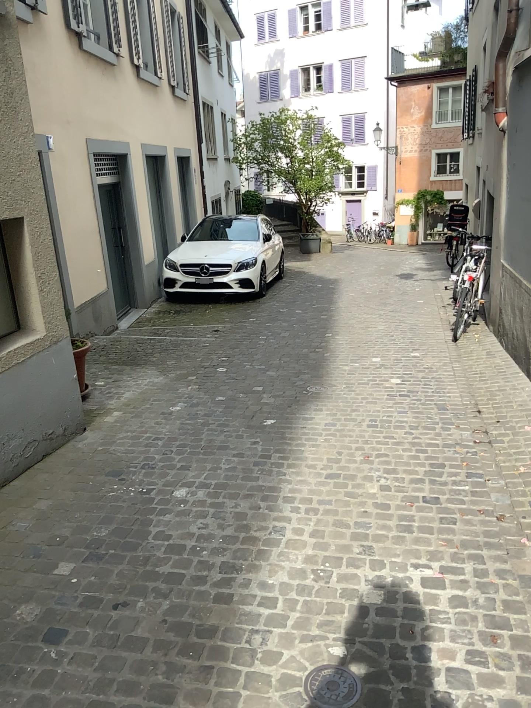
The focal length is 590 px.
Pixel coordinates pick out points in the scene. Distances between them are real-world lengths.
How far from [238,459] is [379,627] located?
5.29 ft

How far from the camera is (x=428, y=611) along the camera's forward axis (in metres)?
2.24

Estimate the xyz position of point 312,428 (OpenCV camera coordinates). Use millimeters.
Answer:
(336, 575, 4102)

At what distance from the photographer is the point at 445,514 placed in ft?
9.56

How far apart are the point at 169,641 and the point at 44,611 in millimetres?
554

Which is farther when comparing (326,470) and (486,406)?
(486,406)

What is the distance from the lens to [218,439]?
12.9ft

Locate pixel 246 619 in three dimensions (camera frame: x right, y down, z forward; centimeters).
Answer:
(-7, 104, 223)

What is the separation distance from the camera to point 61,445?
3953 mm

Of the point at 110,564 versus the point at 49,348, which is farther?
the point at 49,348

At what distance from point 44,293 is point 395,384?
288 cm

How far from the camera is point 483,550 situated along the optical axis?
2.61 meters

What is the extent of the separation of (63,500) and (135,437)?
92 cm

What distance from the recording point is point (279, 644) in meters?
2.11

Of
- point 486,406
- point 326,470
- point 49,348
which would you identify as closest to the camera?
point 326,470

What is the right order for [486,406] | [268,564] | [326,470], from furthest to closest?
[486,406]
[326,470]
[268,564]

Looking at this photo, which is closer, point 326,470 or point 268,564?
point 268,564

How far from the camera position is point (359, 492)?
10.4 ft

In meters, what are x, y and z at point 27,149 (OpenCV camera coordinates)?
(-1.39, -1.16, 3.45)

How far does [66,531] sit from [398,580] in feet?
5.20

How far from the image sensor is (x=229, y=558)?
2604 millimetres

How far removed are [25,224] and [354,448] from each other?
2475mm

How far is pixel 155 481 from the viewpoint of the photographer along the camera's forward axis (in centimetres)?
336
